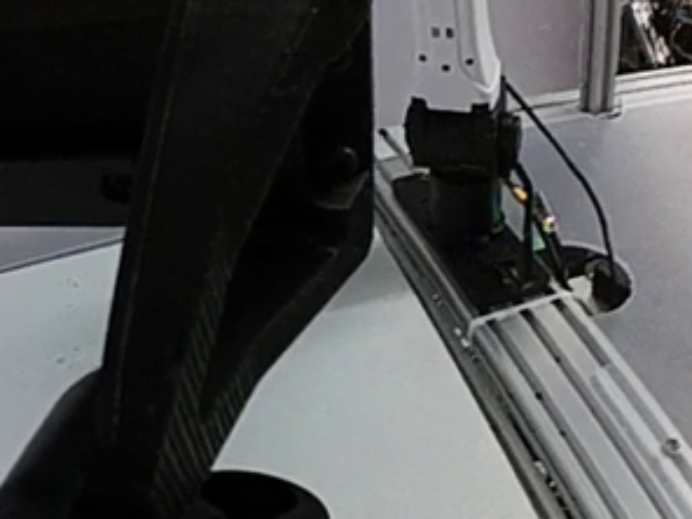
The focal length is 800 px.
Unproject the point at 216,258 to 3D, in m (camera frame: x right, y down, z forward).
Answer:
(-0.014, 0.000, 0.083)

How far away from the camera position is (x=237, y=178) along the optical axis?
8.5 cm

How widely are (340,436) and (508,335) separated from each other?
154mm

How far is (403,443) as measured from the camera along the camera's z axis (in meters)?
0.53

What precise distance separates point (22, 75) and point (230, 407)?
7.7 centimetres

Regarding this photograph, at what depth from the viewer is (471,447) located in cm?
52.7

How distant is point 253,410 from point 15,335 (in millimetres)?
244

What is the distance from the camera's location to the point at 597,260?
25.90 inches

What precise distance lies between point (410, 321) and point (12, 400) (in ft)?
1.06

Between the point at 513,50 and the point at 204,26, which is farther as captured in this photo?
the point at 513,50

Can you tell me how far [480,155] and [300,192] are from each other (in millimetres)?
496

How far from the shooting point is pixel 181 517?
0.09 metres

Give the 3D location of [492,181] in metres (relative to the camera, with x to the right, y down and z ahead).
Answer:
(0.119, -0.064, 0.642)

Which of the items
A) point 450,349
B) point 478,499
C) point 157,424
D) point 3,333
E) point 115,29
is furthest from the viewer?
point 3,333

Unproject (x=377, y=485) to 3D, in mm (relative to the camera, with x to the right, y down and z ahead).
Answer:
(22, 146, 505)

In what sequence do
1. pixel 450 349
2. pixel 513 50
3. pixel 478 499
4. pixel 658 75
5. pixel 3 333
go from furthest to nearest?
pixel 658 75
pixel 513 50
pixel 3 333
pixel 450 349
pixel 478 499

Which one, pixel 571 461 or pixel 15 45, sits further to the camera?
pixel 571 461

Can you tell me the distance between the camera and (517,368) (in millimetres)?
571

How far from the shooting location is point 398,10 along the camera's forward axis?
76.5 centimetres

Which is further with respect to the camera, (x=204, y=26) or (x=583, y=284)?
(x=583, y=284)

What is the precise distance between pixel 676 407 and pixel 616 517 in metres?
0.11

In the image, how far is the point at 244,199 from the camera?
8.7 centimetres

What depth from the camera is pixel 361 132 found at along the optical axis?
0.12 meters
